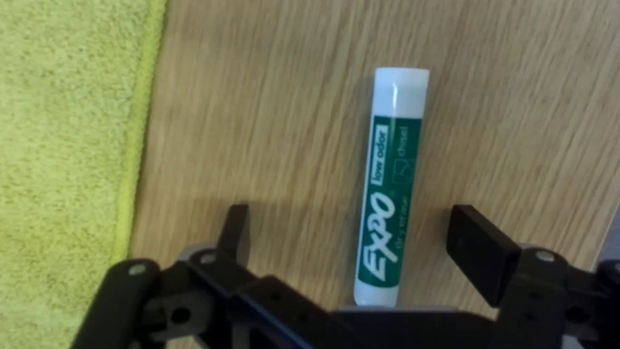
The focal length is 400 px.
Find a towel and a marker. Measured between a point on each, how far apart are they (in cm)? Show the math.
Towel: pixel (38, 130), depth ≈ 14.7 cm
Marker: pixel (393, 183), depth ≈ 14.1 cm
Gap in the image plane ≈ 13.1 cm
Depth gap = 14.7 - 14.1 = 0.6 cm
Straight-line distance = sqrt(gap in the image plane^2 + depth gap^2) = sqrt(13.1^2 + 0.6^2) = 13.1 cm
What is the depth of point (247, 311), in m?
0.089
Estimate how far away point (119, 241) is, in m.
0.158
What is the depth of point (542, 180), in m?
0.161
